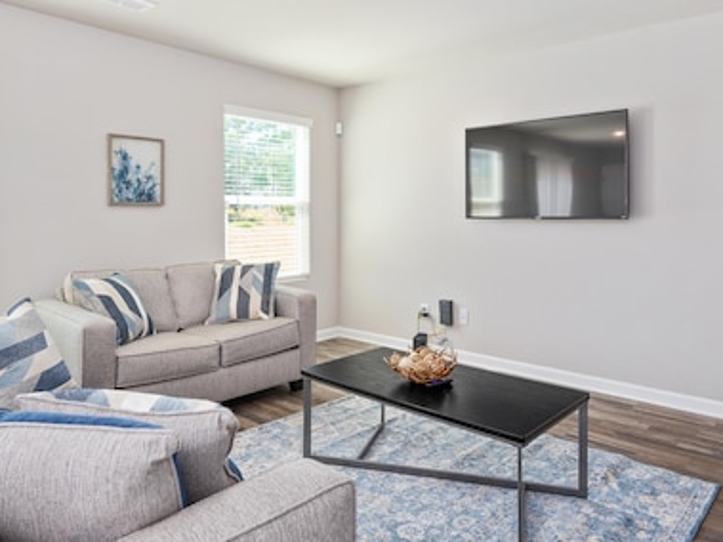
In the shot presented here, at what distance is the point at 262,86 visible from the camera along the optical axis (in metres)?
4.78

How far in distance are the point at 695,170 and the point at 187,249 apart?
3.54 metres

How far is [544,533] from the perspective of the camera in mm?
2216

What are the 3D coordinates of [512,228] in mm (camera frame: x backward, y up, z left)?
(-4233, 330, -1143)

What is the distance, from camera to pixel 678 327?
348cm

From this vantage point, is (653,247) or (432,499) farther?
(653,247)

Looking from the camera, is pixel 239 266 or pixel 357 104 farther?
pixel 357 104

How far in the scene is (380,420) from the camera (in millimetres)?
3290

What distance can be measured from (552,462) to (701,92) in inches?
92.1

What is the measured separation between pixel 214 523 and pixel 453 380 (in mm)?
1817

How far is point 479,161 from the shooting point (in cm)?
431

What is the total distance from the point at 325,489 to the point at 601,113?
3.30m

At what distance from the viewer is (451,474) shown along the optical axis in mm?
2652

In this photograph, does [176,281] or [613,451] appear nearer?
[613,451]

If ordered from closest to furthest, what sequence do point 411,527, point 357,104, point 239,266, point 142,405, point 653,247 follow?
point 142,405 < point 411,527 < point 653,247 < point 239,266 < point 357,104

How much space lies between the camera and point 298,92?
5.04m

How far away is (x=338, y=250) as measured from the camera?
557 cm

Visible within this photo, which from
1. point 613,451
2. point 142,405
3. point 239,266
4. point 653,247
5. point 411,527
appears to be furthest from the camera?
point 239,266

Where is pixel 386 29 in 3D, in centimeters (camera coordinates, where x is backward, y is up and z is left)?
(-362, 158, -17)

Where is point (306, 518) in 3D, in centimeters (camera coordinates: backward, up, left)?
(-105, -42, 9)

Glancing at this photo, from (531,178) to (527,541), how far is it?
2.54 metres

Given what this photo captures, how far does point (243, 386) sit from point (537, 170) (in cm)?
244

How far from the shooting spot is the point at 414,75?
4732 mm
